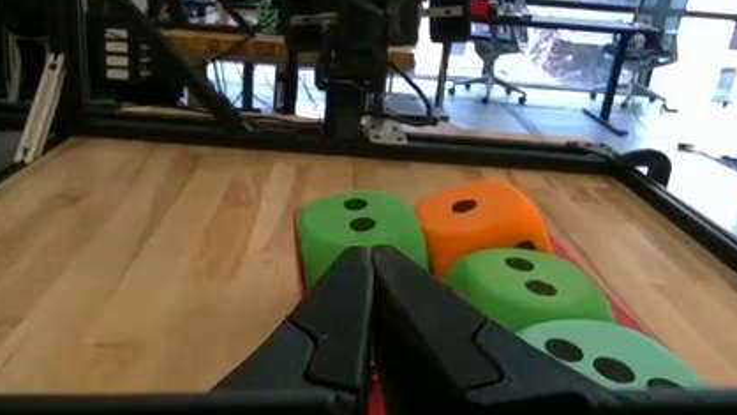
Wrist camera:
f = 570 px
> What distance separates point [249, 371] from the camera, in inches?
~2.5 inches
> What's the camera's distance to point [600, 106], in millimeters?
~4721 millimeters
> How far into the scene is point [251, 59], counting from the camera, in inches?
~66.7 inches
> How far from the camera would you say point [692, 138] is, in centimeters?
~410.7 centimeters
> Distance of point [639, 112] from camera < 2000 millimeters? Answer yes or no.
no
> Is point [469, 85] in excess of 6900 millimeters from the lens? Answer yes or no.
no
